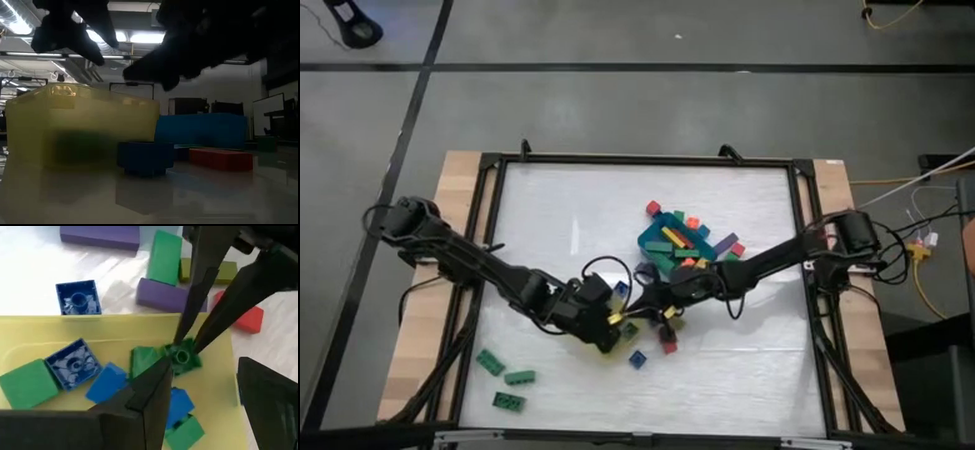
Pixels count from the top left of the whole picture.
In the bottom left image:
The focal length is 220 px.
How much jaw opening does the green bar at (163, 257) require? Give it in inches. Digits only.
=> 1.3
Taking depth into account, what's the distance between the green bar at (163, 257) and the purple bar at (99, 231)? Give it in inches. Digits only.
=> 2.7
